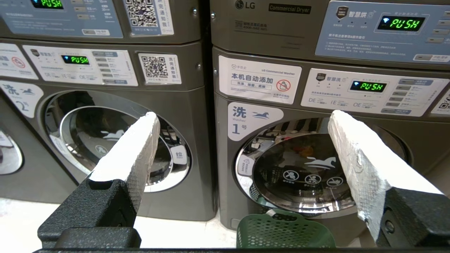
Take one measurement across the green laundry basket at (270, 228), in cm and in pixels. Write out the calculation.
True size ≈ 35.8 cm
Edges: (237, 229), (326, 228)
Size in the image = √((326 - 237)² + (229 - 228)²) = 89 px
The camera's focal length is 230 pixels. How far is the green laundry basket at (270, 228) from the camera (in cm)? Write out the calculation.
Distance = focal length × true size / size in the image = 230 × 35.8 / 89 = 92.5 cm
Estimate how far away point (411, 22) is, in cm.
40.8
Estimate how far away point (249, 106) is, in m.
0.611
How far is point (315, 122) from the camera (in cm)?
60.9
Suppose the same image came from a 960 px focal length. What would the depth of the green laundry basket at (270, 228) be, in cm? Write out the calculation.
Distance = focal length × true size / size in the image = 960 × 35.8 / 89 = 386.2 cm
